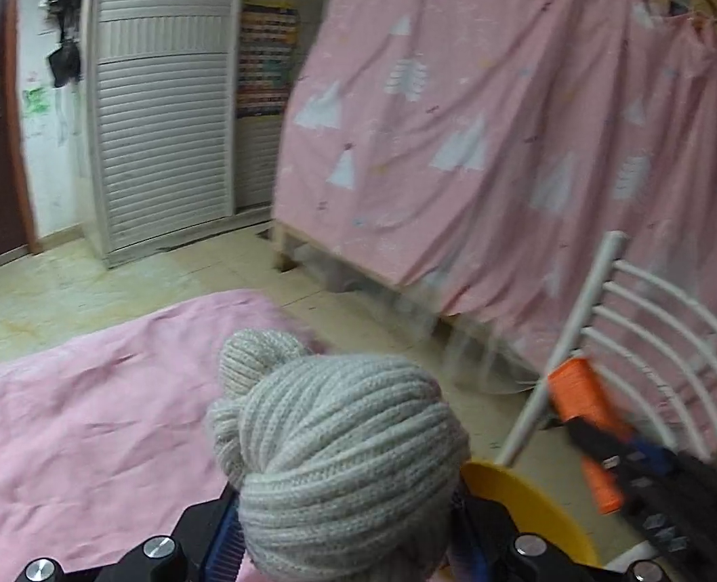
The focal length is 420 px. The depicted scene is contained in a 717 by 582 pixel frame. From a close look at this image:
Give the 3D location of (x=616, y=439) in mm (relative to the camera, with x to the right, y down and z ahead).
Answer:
(132, 69, 172)

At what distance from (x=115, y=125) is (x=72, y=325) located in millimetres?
913

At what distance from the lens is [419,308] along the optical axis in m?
1.442

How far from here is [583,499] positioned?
1057 mm

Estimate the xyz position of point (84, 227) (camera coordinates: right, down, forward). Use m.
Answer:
(-1.554, -0.431, 2.010)

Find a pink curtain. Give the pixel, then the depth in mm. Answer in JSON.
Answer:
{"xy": [545, 107], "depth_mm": 1088}

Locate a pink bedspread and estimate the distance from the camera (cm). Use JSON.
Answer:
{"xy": [3, 446], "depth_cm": 19.2}

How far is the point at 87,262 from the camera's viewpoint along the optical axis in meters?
1.887

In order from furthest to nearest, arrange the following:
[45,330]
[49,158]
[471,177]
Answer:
[49,158] > [45,330] > [471,177]

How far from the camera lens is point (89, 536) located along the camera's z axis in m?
0.160

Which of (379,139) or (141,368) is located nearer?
(141,368)

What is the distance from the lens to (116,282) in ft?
5.724

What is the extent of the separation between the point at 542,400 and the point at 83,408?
0.583 metres

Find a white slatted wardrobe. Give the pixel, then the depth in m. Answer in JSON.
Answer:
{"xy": [166, 73], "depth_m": 1.615}

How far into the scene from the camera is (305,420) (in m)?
0.077

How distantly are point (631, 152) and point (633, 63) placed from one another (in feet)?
0.905

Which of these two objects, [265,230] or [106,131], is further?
[265,230]

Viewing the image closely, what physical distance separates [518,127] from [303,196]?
0.893 meters

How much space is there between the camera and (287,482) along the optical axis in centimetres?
7.0

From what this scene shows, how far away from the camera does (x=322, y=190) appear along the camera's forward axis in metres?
1.603
